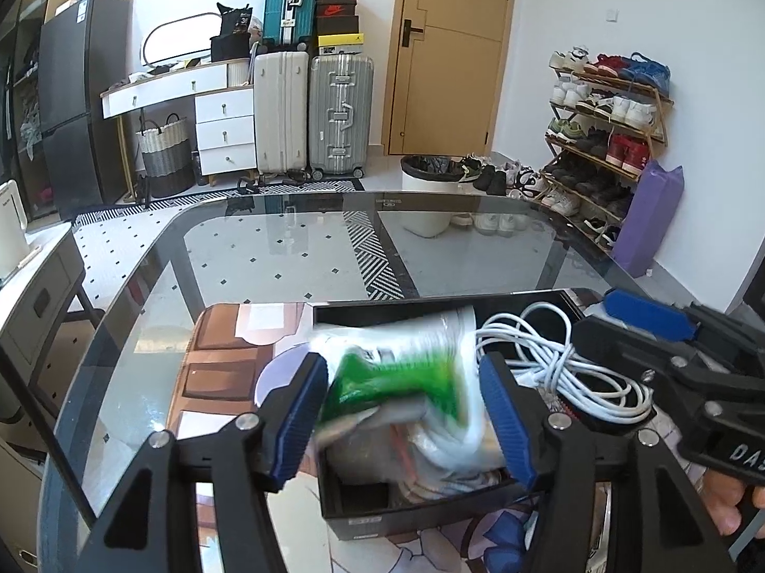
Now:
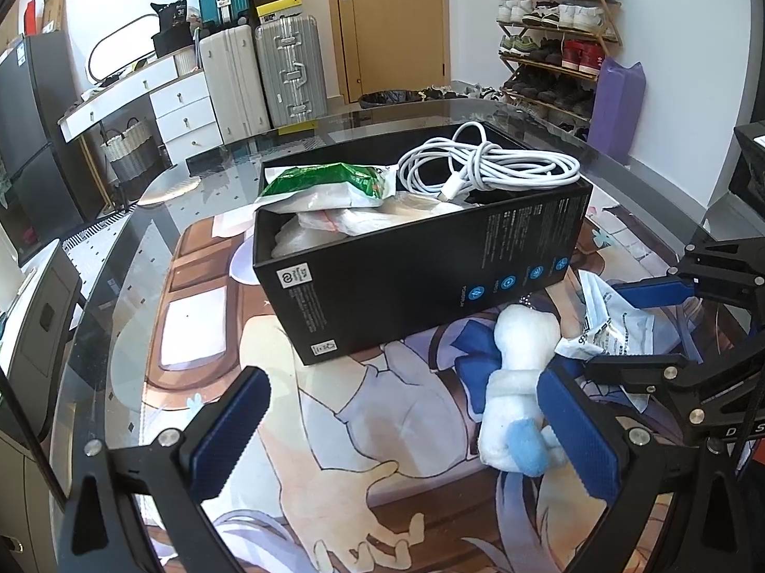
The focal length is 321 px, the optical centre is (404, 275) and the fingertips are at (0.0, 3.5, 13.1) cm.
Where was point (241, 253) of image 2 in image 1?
[269, 377]
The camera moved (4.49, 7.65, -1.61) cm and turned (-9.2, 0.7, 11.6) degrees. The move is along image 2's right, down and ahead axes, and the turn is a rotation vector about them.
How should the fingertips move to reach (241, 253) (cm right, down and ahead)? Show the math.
Same point in image 1: (269, 377)
Lens distortion: too large to triangulate
Depth by eye ≈ 23.9 cm
Right of the camera ≈ -13.4 cm
Down from the camera ≈ -1.8 cm
From the fingertips = (right, down, depth) − fingertips = (-13.4, -1.8, 23.9) − (0.0, 3.5, 13.1) = (-13.4, -5.3, 10.8) cm
If I closed now, would that point be between the fingertips? no
